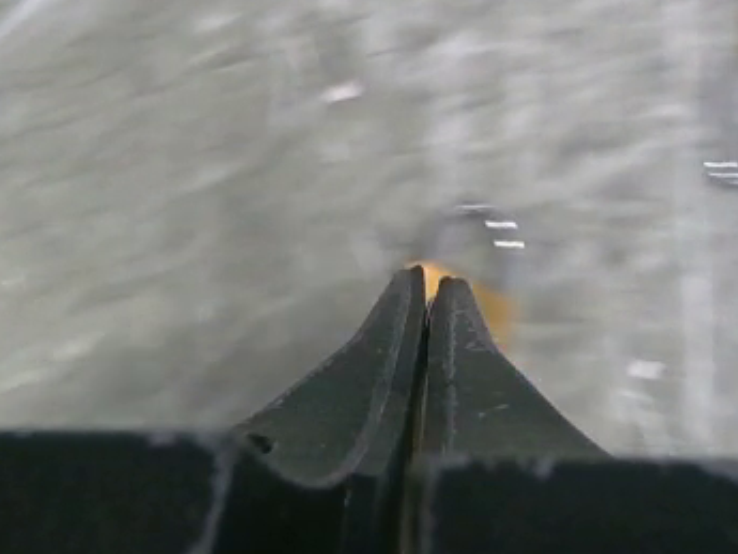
depth at pixel x=726, y=234: 31.3 cm
sensor-to-pixel x=281, y=238 distance: 24.9 cm
d(pixel x=281, y=238, pixel x=123, y=63): 6.5 cm
range to pixel x=373, y=187: 26.1 cm
